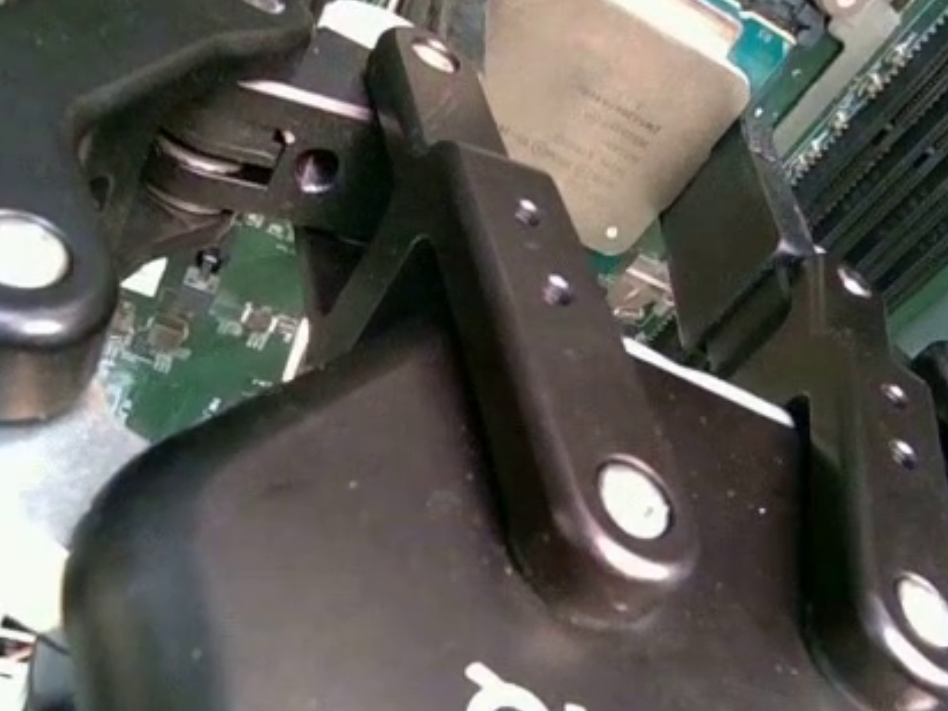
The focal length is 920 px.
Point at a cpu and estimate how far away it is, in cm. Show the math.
Location: (624, 67)
Edges: (489, 9), (706, 152)
Span in the image = √((706 - 489)² + (152 - 9)²) = 260 px
Actual span ≈ 3.9 cm
Distance = focal length × actual span / span in the image = 920 × 3.9 / 260 = 13.8 cm
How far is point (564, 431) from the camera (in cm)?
6.3
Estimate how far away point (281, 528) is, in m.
0.055
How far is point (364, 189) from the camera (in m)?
0.105
